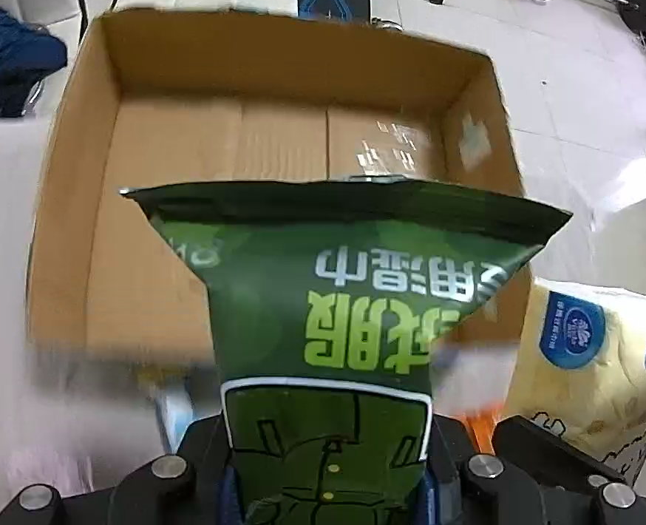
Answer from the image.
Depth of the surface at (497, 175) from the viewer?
~342 millimetres
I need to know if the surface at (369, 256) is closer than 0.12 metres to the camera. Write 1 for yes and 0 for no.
1
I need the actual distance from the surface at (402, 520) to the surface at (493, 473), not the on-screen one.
~21 millimetres
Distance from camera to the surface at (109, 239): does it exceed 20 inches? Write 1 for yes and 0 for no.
0
